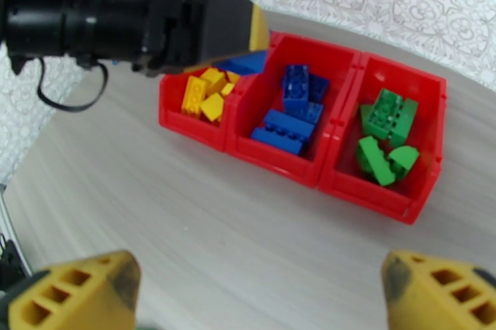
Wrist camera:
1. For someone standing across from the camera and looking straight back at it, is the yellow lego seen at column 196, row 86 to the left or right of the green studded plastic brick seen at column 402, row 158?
right
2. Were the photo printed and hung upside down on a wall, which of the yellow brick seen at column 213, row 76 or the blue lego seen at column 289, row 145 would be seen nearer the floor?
the yellow brick
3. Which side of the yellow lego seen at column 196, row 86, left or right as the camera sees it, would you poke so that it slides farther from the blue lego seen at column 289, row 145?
right
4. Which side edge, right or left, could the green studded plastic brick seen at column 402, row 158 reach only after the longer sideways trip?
left
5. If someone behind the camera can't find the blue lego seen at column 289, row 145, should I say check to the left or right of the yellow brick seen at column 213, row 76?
right
